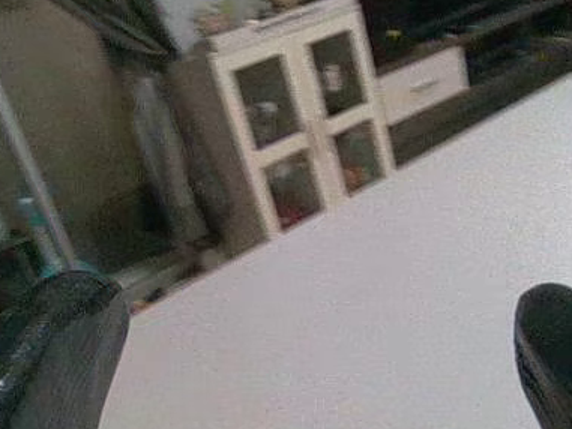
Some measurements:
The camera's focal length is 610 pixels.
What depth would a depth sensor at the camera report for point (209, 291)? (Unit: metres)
0.589 m
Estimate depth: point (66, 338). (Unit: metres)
0.076 m
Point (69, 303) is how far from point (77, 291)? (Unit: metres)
0.005 m
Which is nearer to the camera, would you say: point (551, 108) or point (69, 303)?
point (69, 303)
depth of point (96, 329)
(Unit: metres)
0.086 m
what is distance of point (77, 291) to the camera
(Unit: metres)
0.085 m
